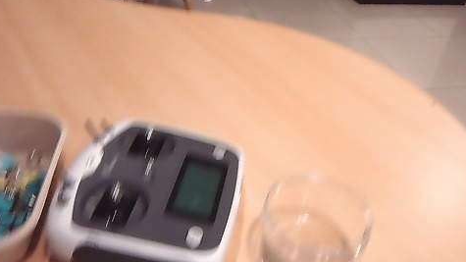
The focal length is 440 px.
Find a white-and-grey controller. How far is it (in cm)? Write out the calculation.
Pixel: (148, 196)
Edges: (60, 186), (234, 219)
Span in pixels = sqrt((234 - 60)**2 + (219 - 186)**2) = 177 px
Real span ~ 14.7 cm
Distance = focal length * real span / span in pixels = 440 * 14.7 / 177 = 36.5 cm
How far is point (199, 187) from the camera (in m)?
0.414
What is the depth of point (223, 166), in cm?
44.7
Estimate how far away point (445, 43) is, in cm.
275.4
